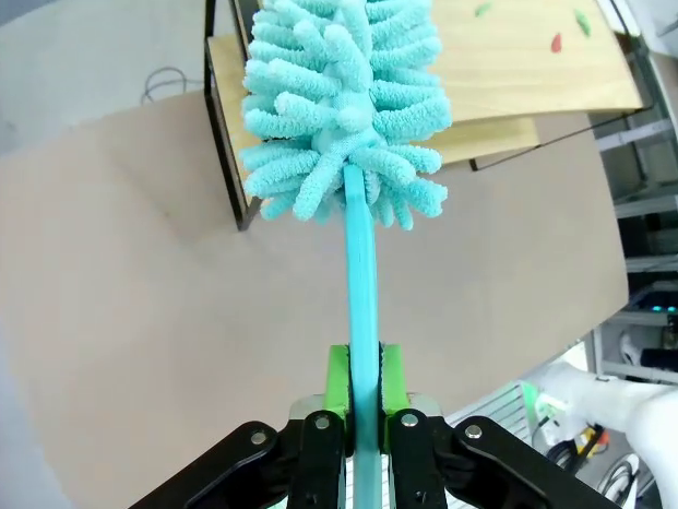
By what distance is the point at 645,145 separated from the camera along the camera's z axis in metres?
2.221

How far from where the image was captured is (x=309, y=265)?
1.803 feet

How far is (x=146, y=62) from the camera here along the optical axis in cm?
124.1

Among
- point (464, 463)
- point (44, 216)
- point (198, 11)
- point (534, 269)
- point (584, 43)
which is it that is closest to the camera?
point (464, 463)

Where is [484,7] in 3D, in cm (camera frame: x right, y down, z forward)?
(11.2, -19.2, 25.1)

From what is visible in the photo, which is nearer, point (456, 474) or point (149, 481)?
point (456, 474)

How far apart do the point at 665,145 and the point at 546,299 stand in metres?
2.938

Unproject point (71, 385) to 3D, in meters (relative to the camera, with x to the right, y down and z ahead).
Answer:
(-0.373, 0.180, 0.442)

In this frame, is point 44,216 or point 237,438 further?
point 44,216

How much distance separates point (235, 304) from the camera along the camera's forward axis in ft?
1.696

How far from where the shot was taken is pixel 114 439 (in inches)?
17.85

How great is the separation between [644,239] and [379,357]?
243.2 cm

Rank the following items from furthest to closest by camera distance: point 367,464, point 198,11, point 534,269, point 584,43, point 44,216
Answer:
point 198,11 → point 534,269 → point 44,216 → point 584,43 → point 367,464

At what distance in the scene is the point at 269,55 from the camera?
13.9 centimetres

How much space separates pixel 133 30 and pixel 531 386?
1766 millimetres

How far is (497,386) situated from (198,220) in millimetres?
559

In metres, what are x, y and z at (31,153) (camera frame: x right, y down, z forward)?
(-0.444, -0.147, 0.435)

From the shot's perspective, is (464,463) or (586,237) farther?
(586,237)

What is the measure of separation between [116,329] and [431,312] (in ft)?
1.521

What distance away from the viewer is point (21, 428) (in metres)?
0.408

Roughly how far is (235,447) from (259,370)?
44.9cm

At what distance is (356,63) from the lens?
127mm

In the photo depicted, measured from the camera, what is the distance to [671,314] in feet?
4.373
